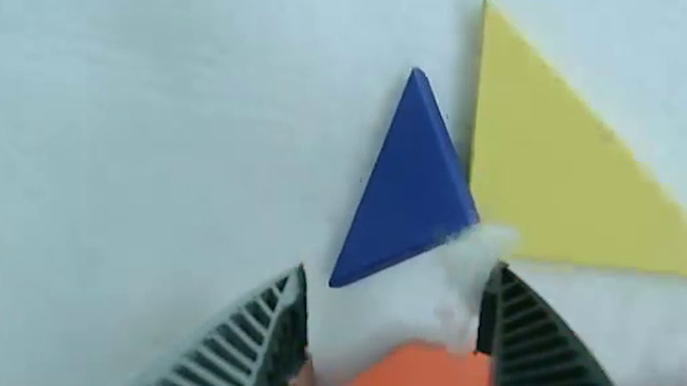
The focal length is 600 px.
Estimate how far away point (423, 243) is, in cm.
16.8
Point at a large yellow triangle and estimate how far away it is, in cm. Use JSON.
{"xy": [566, 176], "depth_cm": 16.0}
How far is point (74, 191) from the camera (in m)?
0.207
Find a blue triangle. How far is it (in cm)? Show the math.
Position in the image: (406, 189)
Edges: (370, 176), (477, 217)
Size in pixels = sqrt((477 - 370)^2 + (217 - 176)^2) = 115 px
Physical size: about 3.4 cm
Distance = focal length * physical size / size in pixels = 600 * 3.4 / 115 = 17.7 cm
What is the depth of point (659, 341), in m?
0.158
